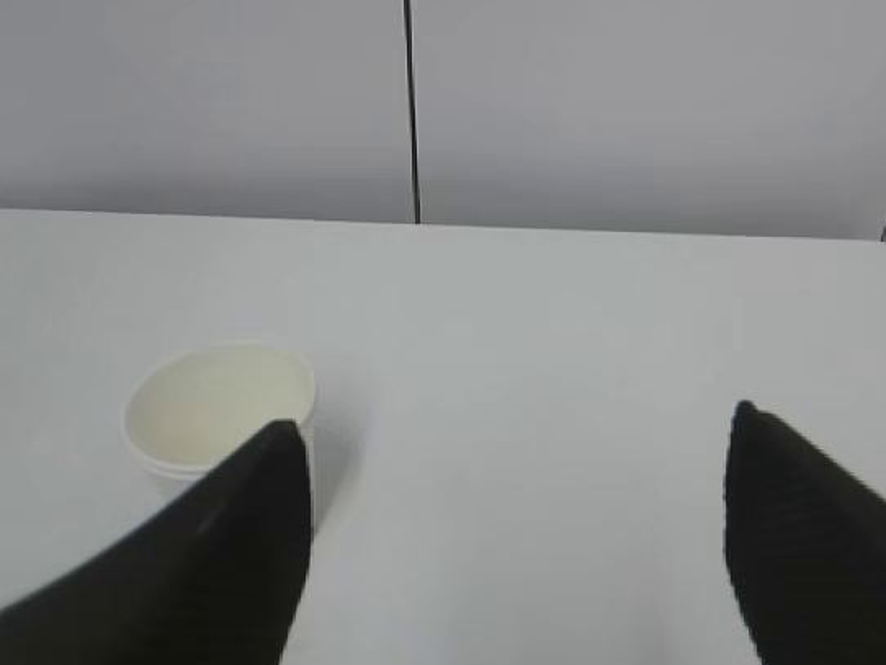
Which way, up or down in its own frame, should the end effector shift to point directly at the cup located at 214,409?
down
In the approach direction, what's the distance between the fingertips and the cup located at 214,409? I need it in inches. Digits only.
8.1
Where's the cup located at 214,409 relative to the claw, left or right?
left
